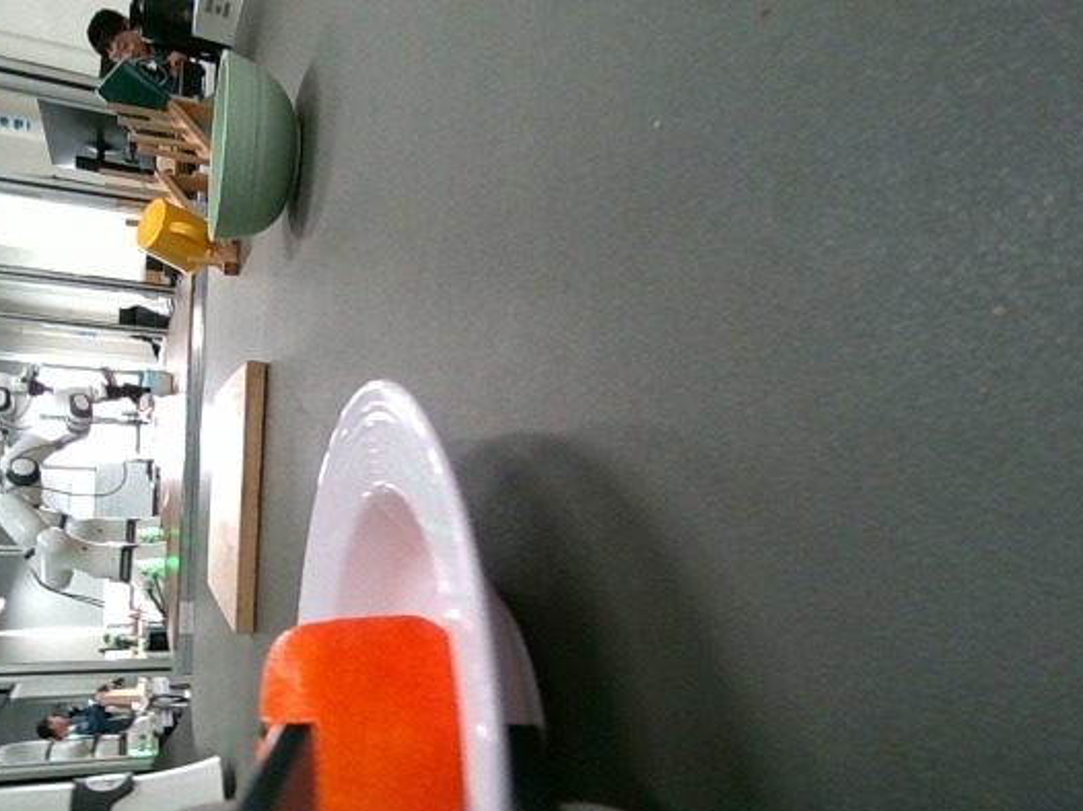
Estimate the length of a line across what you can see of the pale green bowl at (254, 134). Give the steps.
Real size: about 11.5 cm
Edge pixels: (249, 236), (261, 69)
Apparent size = sqrt((261 - 249)^2 + (236 - 69)^2) = 167 px
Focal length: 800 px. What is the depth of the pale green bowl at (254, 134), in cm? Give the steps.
Distance from the camera = focal length * real size / apparent size = 800 * 11.5 / 167 = 55.1 cm
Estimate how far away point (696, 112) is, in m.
0.156
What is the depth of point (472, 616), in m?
0.143
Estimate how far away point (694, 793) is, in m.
0.148
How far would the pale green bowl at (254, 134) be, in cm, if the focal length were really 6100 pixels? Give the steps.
Distance from the camera = focal length * real size / apparent size = 6100 * 11.5 / 167 = 420.1 cm
